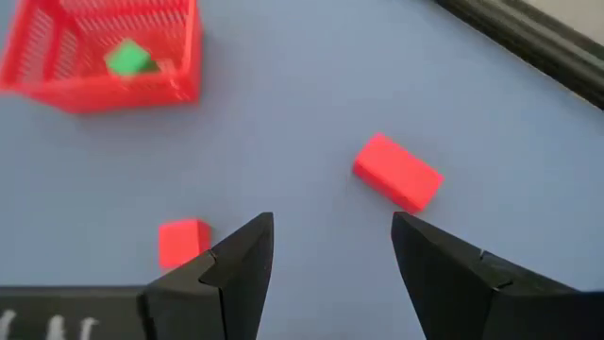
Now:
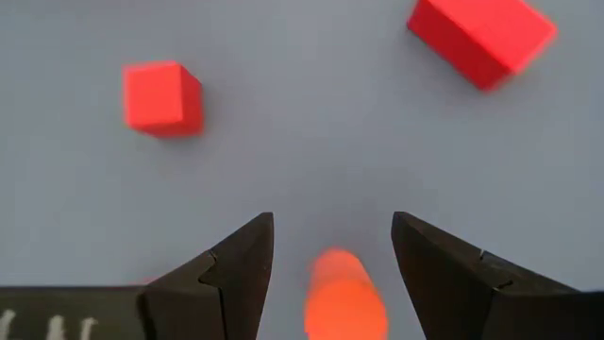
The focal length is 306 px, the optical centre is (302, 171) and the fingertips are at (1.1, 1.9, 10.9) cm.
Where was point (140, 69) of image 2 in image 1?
[170, 225]
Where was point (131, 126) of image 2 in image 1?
[161, 265]
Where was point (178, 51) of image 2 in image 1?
[198, 206]
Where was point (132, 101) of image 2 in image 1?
[164, 249]
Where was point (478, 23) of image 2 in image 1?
[395, 177]
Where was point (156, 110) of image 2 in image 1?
[181, 255]
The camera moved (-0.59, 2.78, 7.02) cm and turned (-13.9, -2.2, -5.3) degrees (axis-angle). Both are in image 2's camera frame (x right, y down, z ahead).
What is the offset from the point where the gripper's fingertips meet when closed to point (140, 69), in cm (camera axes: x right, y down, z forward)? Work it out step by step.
In image 1: (170, 225)
Lens distortion: small
Corrected for the turn = (170, 225) rotated by (13.9, 2.2, 5.3) degrees = (184, 138)
Parallax in y = 138 − 69 = 69 px
Pixels from centre = 138 − 171 = -33 px
Depth = (focal length × move down − pixels from centre × move ahead) ÷ parallax = (306 × 2.78 − (-33) × 7.02) ÷ 69 = (850.68 − (-231.66)) ÷ 69 = 1082.34 ÷ 69 = 15.7 cm
Right of the camera = (x − centre x) × depth ÷ focal length = (140 − 302) × 15.7 ÷ 306 = -8.3 cm
Down from the camera = (y − centre y) × depth ÷ focal length = (69 − 171) × 15.7 ÷ 306 = -5.2 cm
Offset = (right, down, depth) − fingertips = (-8.3, -5.2, 15.7) − (1.1, 1.9, 10.9) = (-9.4, -7.1, 4.8) cm
Is that point where the fingertips would close? no
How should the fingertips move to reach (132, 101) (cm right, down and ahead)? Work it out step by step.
In image 1: (164, 249)
Lens distortion: small
Corrected for the turn = (164, 249) rotated by (13.9, 2.2, 5.3) degrees = (178, 161)
Parallax in y = 161 − 101 = 60 px
Pixels from centre = 161 − 171 = -10 px
Depth = (focal length × move down − pixels from centre × move ahead) ÷ parallax = (306 × 2.78 − (-10) × 7.02) ÷ 60 = (850.68 − (-70.2)) ÷ 60 = 920.88 ÷ 60 = 15.3 cm
Right of the camera = (x − centre x) × depth ÷ focal length = (132 − 302) × 15.3 ÷ 306 = -8.5 cm
Down from the camera = (y − centre y) × depth ÷ focal length = (101 − 171) × 15.3 ÷ 306 = -3.5 cm
Offset = (right, down, depth) − fingertips = (-8.5, -3.5, 15.3) − (1.1, 1.9, 10.9) = (-9.6, -5.4, 4.4) cm
Is that point where the fingertips would close? no
